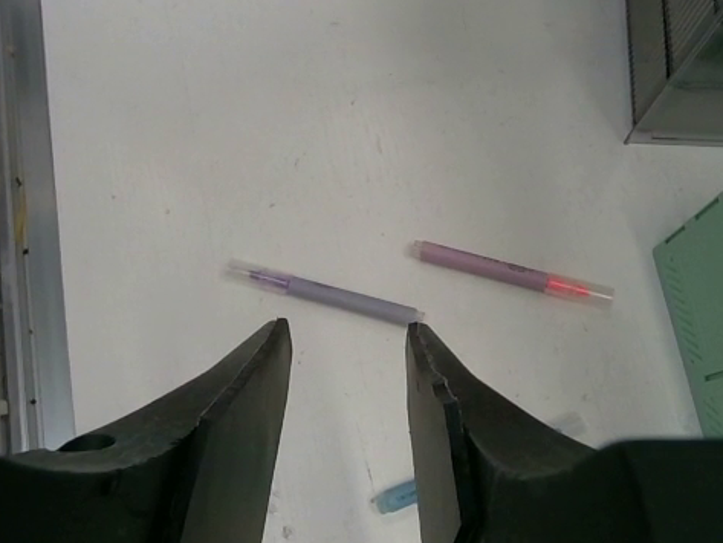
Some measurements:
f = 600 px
Prompt: For my depth test, please say which of the surface at (312, 265) and the blue pen located at (398, 496) is the farther object.
Response: surface at (312, 265)

Prompt: For the surface at (301, 23) and the surface at (333, 251), which is farther from the camera?
Response: surface at (301, 23)

Prompt: What depth would a depth sensor at the camera report for the pink pen located at (508, 269) (meters)?
Response: 0.352

Prompt: For the purple pen located at (326, 294) and the surface at (444, 487), which is farther from the camera?
Response: purple pen located at (326, 294)

